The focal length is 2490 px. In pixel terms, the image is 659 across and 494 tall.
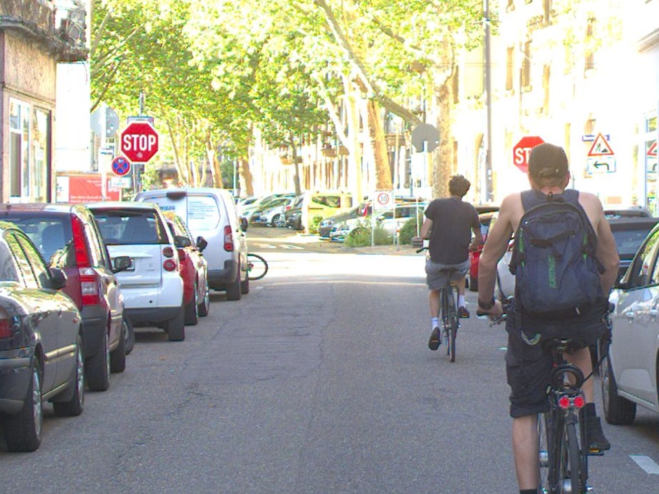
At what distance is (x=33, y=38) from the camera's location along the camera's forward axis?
144 ft

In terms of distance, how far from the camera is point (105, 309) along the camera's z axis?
19774 millimetres

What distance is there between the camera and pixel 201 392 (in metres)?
20.1

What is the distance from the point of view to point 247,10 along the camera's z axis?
262 ft

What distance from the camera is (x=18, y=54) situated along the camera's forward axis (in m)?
43.1

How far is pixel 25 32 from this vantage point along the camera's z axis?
142 feet
